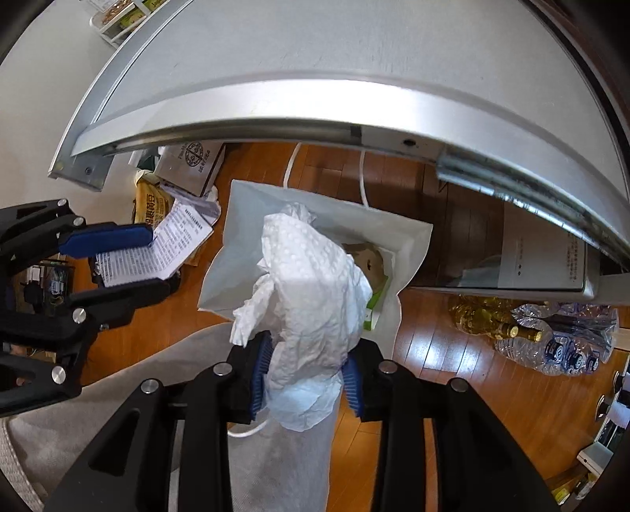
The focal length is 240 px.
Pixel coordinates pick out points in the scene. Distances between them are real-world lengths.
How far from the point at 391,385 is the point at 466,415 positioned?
0.089 ft

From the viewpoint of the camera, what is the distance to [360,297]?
0.299 ft

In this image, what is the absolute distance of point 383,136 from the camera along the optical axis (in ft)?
0.200

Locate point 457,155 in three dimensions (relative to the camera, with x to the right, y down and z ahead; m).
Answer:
(0.044, -0.032, 0.054)

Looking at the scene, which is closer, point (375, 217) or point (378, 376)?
point (378, 376)

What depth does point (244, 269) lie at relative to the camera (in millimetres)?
359

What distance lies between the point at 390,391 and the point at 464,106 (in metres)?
0.090

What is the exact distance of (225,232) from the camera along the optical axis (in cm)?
28.1

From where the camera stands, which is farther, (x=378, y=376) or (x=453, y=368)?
(x=453, y=368)

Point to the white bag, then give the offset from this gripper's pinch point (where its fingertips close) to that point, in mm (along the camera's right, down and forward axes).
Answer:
(236,252), offset (-92, -55, 192)

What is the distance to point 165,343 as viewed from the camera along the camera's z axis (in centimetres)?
91.1

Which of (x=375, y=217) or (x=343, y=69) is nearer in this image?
(x=343, y=69)

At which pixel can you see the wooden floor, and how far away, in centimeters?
[452,354], 66.9 centimeters

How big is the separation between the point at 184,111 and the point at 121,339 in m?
1.384

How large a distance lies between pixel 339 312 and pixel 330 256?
2.0cm

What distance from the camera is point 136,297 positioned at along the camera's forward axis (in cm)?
9.2

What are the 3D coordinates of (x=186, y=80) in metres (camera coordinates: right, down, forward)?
(-0.056, -0.090, 0.081)

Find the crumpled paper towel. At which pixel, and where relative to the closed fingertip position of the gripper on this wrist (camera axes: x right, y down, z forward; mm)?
(310, 299), offset (1, -26, -50)

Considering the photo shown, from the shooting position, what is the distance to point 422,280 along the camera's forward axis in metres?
0.703

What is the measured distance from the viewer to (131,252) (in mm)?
114
